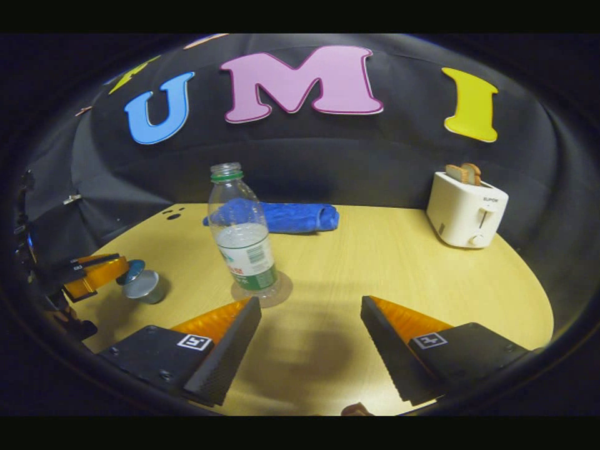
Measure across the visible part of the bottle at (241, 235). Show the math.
Physical size ≈ 6.1 cm
Edge pixels: (215, 242), (268, 229)
Size in the image = √((268 − 215)² + (242 − 229)²) = 55 px
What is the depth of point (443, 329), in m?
0.08
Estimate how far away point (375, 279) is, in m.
0.31
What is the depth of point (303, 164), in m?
0.51
